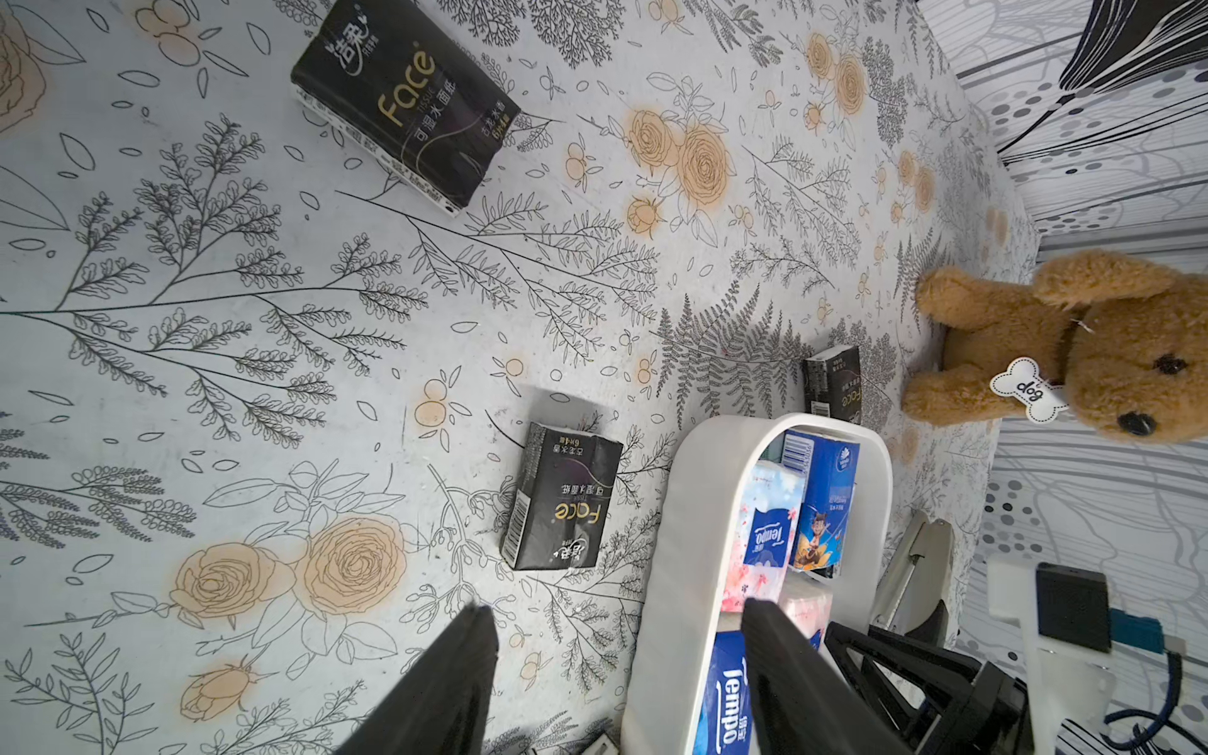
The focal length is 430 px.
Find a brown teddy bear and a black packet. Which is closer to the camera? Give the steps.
Brown teddy bear: pixel (1109, 316), depth ≈ 32.4 cm
Black packet: pixel (379, 74), depth ≈ 14.5 cm
Depths: 14.5 < 32.4
Closer to the camera: black packet
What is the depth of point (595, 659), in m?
0.25
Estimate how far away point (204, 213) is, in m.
0.14
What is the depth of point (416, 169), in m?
0.16
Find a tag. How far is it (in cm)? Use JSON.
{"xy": [1021, 384], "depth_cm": 37.0}
